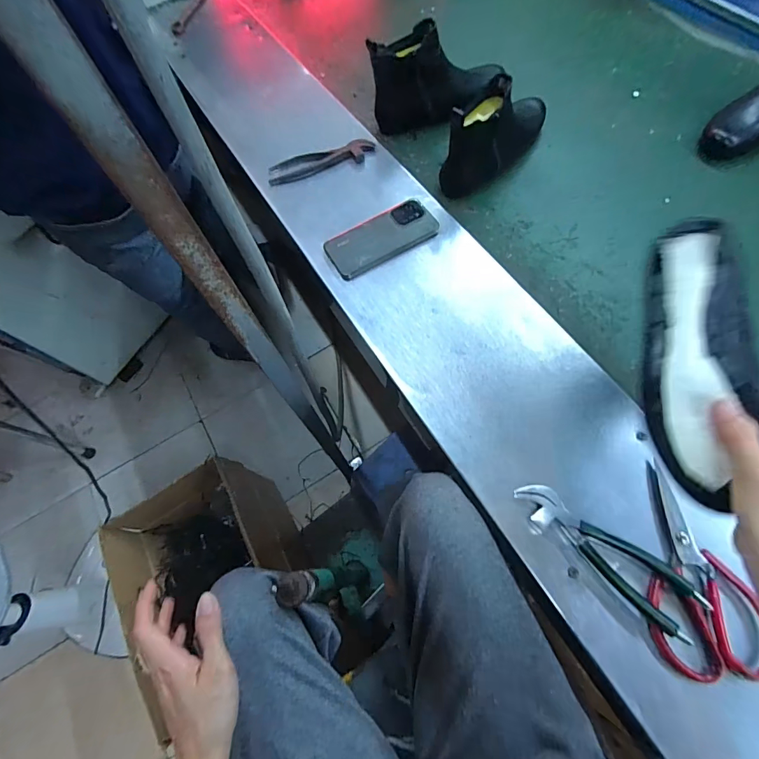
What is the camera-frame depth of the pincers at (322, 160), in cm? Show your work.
Edges: (269, 177), (376, 146)
Real size across the view ≈ 19.6 cm
Apparent size = √((376 − 269)² + (177 − 146)²) = 111 px
Focal length ≈ 400 px
Depth = focal length × real size ÷ apparent size = 400 × 19.6 ÷ 111 = 70.6 cm
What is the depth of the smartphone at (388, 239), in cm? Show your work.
Edges: (332, 265), (432, 214)
Real size across the view ≈ 17.4 cm
Apparent size = √((432 − 332)² + (265 − 214)²) = 112 px
Depth = focal length × real size ÷ apparent size = 400 × 17.4 ÷ 112 = 62.1 cm
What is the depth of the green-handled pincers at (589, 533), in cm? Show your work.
Edges: (514, 496), (680, 628)
Real size across the view ≈ 22.3 cm
Apparent size = √((680 − 514)² + (628 − 496)²) = 212 px
Depth = focal length × real size ÷ apparent size = 400 × 22.3 ÷ 212 = 42.1 cm
